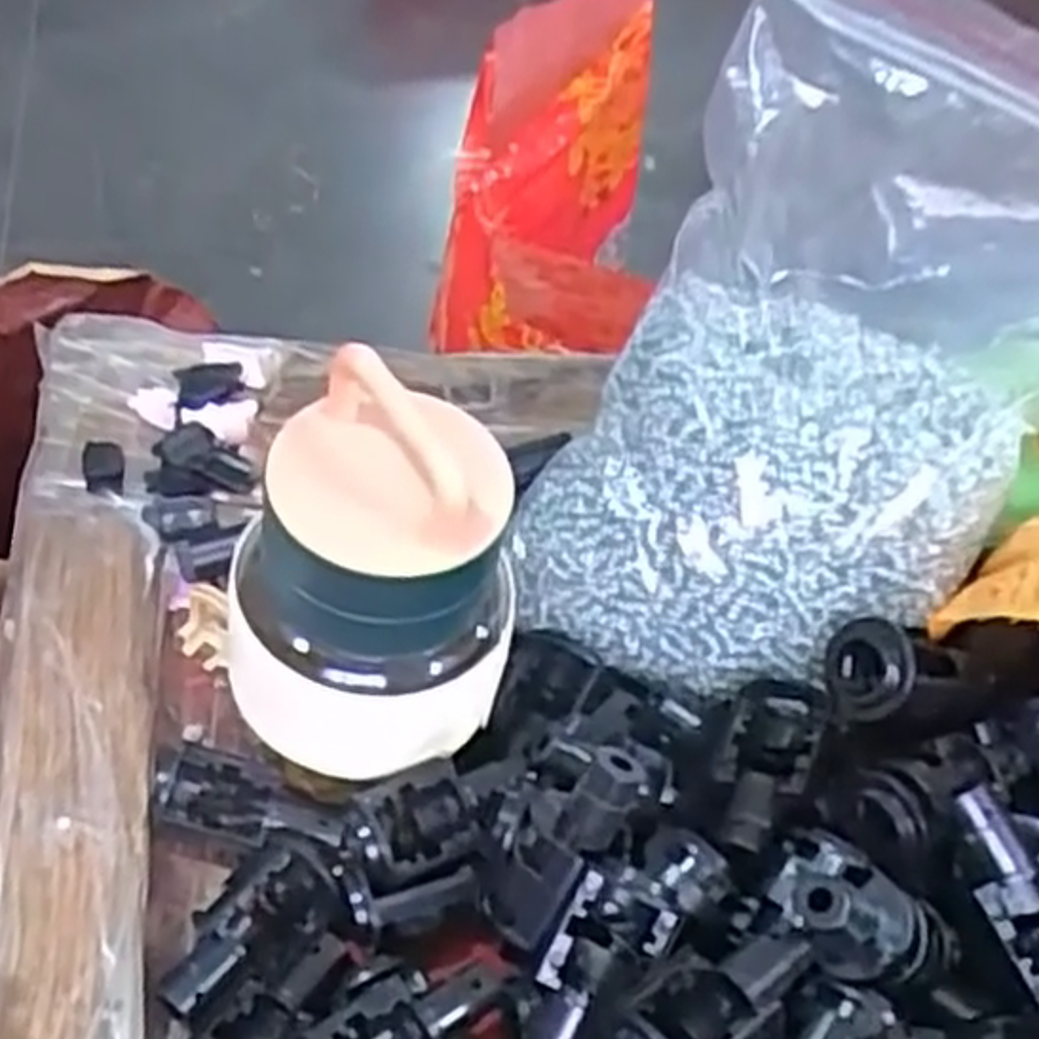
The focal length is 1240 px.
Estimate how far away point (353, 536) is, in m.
0.286
